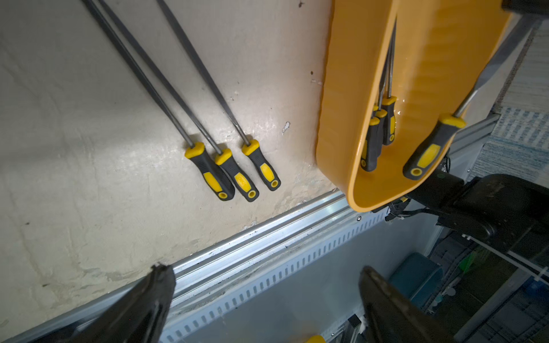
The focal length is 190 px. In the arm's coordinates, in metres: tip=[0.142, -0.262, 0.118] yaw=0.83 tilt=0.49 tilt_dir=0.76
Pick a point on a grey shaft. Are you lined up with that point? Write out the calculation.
Grey shaft: pixel (181, 36)
Going straight down, the gripper lands at: (218, 184)
Error right in the picture ≈ -0.008 m
Error up in the picture ≈ 0.100 m
Picture right, in the arm's axes = (cos(yaw), sin(yaw)) = (cos(0.83), sin(0.83)) = (0.675, 0.738)
Picture up, in the arm's axes = (-sin(yaw), cos(yaw)) = (-0.738, 0.675)
Move = error right · picture right + error up · picture up = -0.008 · (0.675, 0.738) + 0.100 · (-0.738, 0.675) = (-0.079, 0.062) m
Goal = tip + move = (0.142, -0.262) + (-0.079, 0.062) = (0.063, -0.200) m
Length of the move = √((-0.079)² + 0.062²) = 0.100 m
Lined up (within 0.02 m)? 0.100 ≥ 0.02, so no
